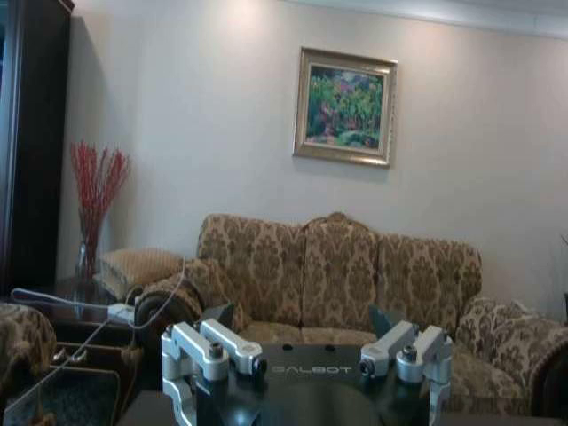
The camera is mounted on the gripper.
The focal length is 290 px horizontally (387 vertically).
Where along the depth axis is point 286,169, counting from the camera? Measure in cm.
225.9 cm.

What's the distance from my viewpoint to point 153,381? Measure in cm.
140.2 cm.

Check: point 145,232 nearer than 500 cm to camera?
Yes.

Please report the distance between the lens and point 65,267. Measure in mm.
2200 mm.

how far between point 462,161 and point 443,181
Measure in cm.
20.4 cm.

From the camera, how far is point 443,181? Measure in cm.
231.2 cm.

